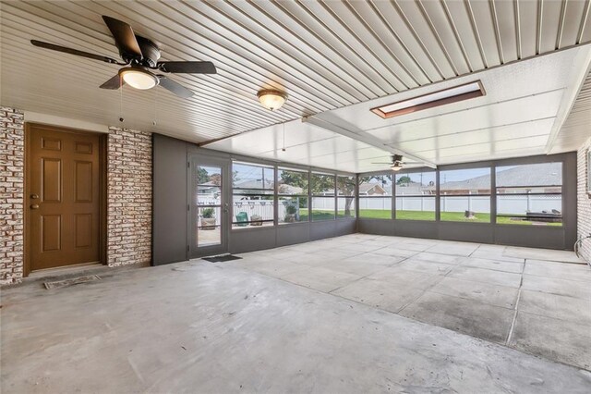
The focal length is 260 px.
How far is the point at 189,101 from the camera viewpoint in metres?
3.65

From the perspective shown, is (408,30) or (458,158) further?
(458,158)

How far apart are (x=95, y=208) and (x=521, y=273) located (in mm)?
8128

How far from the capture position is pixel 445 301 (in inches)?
141

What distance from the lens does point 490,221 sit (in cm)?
841

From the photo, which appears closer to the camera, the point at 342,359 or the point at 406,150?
the point at 342,359

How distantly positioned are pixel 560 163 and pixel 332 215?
271 inches

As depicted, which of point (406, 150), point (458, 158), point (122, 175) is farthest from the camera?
point (458, 158)

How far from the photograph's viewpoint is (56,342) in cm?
247

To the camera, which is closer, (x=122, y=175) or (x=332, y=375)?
(x=332, y=375)

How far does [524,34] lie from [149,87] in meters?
3.26

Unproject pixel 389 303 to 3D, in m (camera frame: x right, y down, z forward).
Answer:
(1.24, 1.41, 3.49)

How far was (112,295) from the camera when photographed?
3701 mm

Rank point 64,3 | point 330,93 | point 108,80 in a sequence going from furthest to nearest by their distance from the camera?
point 330,93, point 108,80, point 64,3

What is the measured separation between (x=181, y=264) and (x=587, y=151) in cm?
892

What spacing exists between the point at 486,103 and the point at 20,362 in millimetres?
5679

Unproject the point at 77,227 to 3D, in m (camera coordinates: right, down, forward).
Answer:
(-3.98, 0.55, 4.81)

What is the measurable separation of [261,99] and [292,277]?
3063 mm

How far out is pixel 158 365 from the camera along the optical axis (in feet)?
7.03

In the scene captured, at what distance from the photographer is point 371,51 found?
2.46m

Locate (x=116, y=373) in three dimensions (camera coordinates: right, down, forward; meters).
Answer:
(-1.39, 1.36, 2.05)

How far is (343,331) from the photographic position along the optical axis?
2732 millimetres

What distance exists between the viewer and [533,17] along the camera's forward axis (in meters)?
1.92
